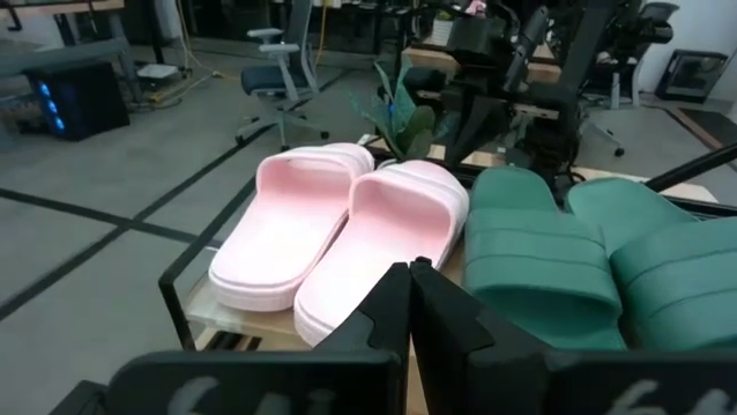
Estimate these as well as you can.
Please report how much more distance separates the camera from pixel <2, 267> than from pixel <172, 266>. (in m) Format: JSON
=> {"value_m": 1.364}
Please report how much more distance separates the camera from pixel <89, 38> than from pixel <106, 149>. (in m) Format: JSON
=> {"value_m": 0.658}
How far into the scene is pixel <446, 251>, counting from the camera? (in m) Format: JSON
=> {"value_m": 0.294}
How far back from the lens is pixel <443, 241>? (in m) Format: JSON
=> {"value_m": 0.303}
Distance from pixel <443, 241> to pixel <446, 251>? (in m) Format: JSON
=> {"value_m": 0.012}
